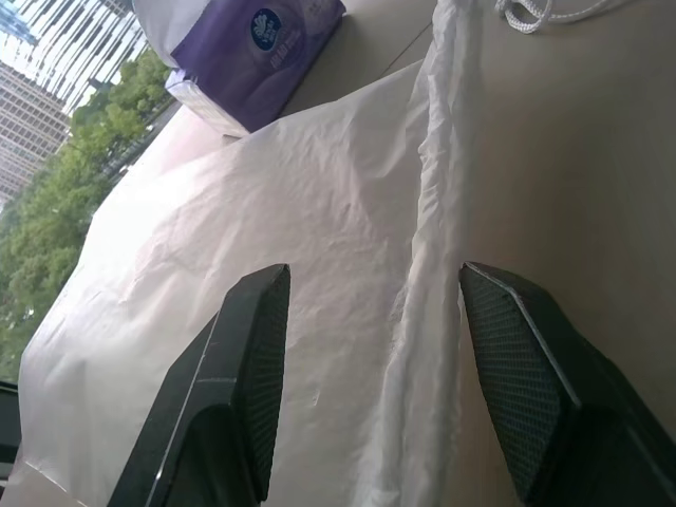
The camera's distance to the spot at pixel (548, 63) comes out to 0.14 metres.
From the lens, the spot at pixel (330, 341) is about 0.12 metres away.
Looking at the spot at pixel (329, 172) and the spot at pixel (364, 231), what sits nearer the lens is the spot at pixel (364, 231).
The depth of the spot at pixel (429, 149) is 0.12 metres.
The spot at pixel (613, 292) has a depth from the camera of 0.09 metres.
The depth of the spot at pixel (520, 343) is 0.07 metres.
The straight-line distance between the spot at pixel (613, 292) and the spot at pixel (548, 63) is 0.10 metres.
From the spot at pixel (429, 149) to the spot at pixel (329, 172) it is 0.06 metres.
